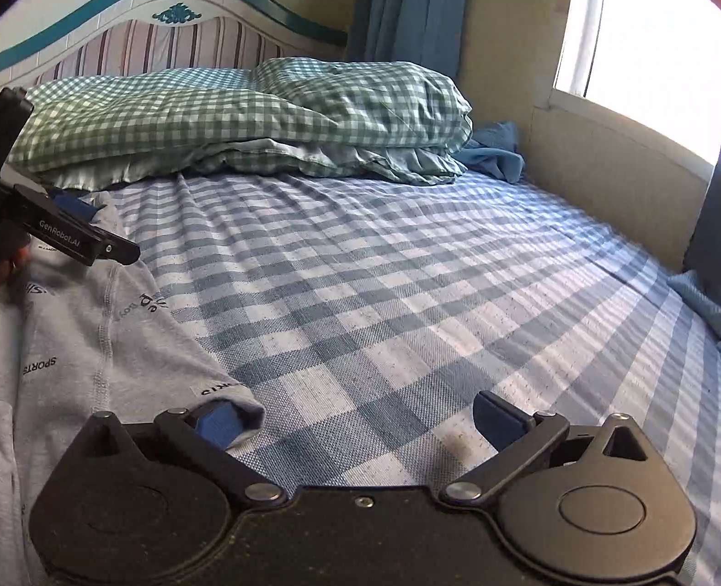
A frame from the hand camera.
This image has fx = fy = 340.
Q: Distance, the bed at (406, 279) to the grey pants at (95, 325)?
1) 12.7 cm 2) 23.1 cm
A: 2
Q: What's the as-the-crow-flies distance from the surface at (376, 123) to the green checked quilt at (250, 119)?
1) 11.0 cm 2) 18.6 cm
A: 2
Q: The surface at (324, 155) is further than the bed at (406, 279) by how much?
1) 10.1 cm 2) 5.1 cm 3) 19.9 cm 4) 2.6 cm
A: 3
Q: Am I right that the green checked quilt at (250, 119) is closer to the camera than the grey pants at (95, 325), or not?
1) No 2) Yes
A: 1
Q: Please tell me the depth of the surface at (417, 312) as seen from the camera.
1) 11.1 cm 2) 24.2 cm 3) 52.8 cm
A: 2
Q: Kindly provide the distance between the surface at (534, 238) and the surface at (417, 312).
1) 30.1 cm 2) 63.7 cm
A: 1
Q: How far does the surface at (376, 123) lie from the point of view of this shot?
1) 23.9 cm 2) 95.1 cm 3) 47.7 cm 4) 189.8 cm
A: 3
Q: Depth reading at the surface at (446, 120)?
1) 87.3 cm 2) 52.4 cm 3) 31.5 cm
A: 2
